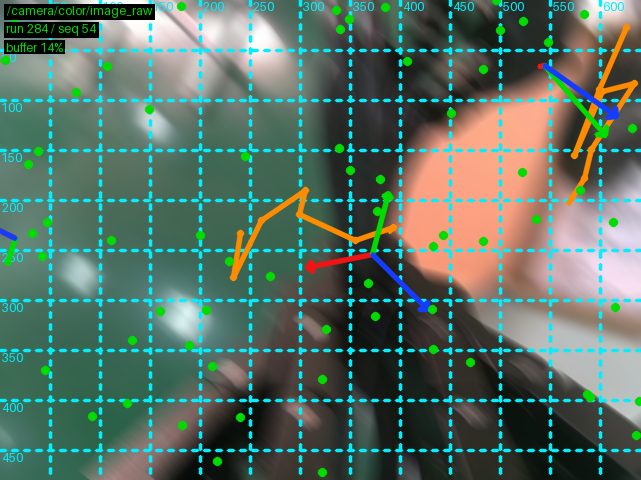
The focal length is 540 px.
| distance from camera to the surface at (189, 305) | 1.61m |
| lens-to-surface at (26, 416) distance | 1.69m |
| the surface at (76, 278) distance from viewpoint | 1.84m |
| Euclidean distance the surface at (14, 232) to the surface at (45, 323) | 0.47m |
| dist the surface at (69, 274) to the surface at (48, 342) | 0.24m |
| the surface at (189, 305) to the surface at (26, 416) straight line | 0.66m |
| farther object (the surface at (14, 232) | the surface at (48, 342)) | the surface at (14, 232) |
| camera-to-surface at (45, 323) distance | 1.81m |
